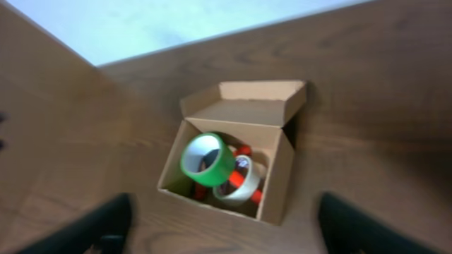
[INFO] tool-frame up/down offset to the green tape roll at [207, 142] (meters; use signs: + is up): -0.129
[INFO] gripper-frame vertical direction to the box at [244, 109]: down
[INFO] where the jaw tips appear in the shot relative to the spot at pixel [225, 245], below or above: above
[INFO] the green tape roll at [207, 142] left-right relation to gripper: left
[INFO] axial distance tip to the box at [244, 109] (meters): 0.337
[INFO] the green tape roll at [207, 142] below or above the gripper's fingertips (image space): above
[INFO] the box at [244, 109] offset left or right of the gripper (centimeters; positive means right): +3.6
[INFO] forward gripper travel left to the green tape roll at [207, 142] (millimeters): 296
